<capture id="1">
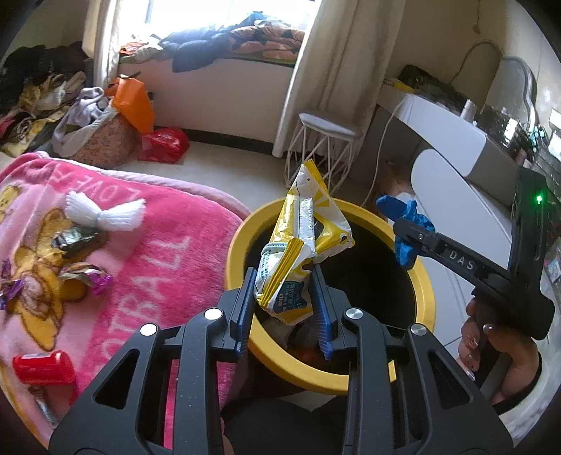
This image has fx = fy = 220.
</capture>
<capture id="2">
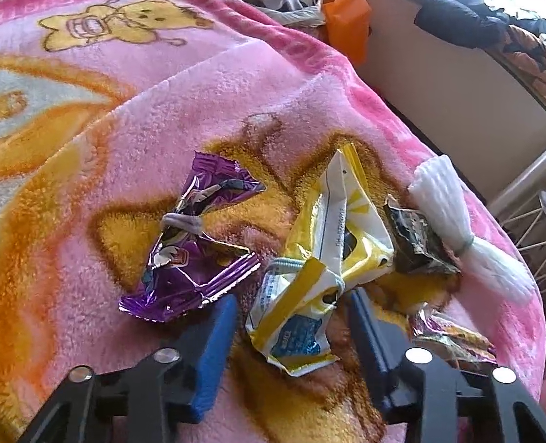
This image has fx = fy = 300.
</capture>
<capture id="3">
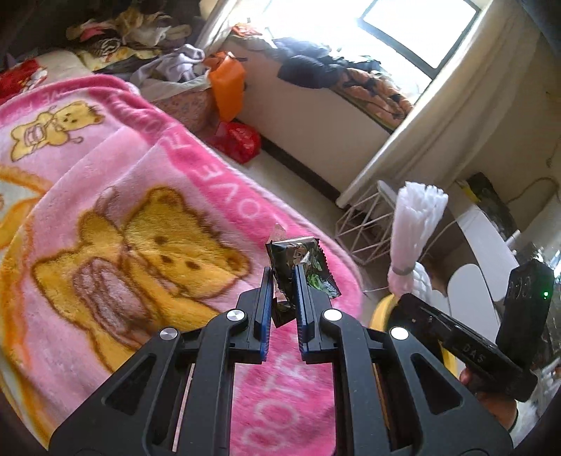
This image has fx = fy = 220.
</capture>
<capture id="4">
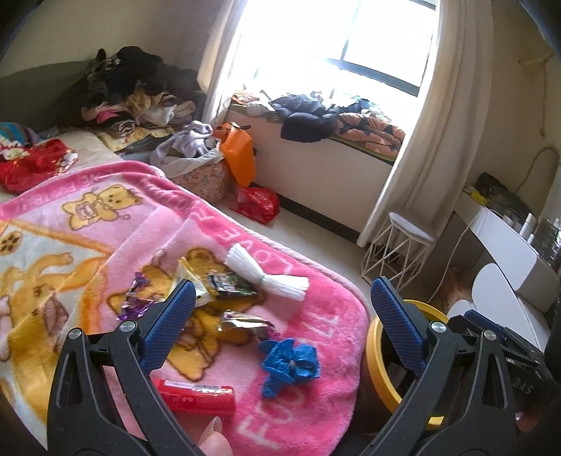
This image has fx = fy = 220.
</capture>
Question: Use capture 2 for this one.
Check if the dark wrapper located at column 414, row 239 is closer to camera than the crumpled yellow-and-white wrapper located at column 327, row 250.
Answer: No.

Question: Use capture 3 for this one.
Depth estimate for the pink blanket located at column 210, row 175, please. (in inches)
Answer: 11.3 inches.

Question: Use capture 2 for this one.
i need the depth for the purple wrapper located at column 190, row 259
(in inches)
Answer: 4.3 inches.

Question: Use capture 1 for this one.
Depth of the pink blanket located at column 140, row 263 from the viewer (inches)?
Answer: 8.2 inches.

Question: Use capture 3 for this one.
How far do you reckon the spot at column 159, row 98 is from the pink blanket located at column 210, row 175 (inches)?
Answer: 42.2 inches.

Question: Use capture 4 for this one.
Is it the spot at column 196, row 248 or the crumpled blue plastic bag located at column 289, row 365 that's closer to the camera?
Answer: The crumpled blue plastic bag located at column 289, row 365.

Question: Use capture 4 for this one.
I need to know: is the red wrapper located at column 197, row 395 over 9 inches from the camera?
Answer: No.

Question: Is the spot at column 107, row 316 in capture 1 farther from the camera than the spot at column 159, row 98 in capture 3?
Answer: No.

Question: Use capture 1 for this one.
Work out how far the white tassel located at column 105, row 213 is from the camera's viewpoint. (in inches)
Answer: 8.3 inches.

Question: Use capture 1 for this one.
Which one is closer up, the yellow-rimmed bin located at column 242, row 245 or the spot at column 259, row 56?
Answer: The yellow-rimmed bin located at column 242, row 245.

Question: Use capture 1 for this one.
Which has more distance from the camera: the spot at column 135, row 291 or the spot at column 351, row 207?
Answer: The spot at column 351, row 207.

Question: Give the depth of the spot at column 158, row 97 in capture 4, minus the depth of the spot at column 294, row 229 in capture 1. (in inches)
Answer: 41.3 inches.

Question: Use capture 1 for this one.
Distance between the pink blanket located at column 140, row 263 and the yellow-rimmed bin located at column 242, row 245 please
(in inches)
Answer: 4.9 inches.

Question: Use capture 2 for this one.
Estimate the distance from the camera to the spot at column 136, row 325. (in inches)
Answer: 3.9 inches.

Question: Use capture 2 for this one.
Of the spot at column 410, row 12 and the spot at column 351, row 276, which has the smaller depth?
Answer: The spot at column 351, row 276.

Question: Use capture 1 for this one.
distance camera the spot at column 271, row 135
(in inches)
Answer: 54.3 inches.

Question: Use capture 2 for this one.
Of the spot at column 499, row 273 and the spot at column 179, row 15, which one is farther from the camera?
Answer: The spot at column 179, row 15.

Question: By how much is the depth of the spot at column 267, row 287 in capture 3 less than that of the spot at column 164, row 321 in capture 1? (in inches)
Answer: 2.7 inches.

